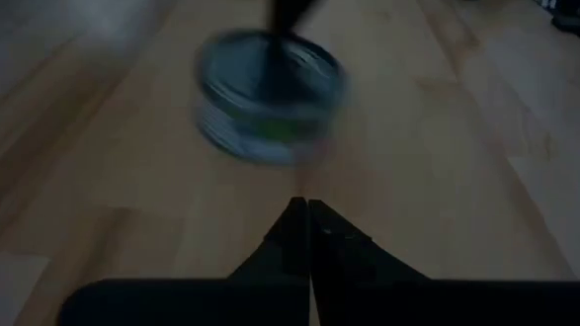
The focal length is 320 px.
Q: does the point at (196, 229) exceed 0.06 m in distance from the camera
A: Yes.
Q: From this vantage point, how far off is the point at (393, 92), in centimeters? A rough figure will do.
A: 23 cm.
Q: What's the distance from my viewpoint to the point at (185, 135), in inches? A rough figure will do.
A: 7 in.
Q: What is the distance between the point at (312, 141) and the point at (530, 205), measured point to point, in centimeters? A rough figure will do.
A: 13 cm.
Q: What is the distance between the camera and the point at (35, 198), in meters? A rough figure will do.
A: 0.13 m.
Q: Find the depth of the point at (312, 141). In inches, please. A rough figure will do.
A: 7 in.
